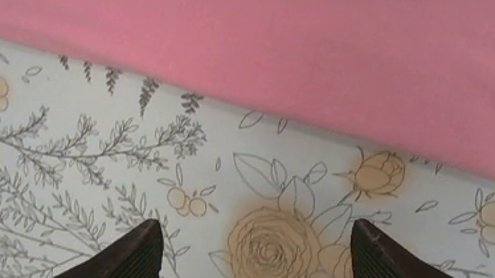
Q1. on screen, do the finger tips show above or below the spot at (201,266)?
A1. above

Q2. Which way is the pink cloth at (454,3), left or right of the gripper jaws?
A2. right

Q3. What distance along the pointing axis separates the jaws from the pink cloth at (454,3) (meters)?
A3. approx. 0.08 meters

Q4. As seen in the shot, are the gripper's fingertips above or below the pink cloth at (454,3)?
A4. below

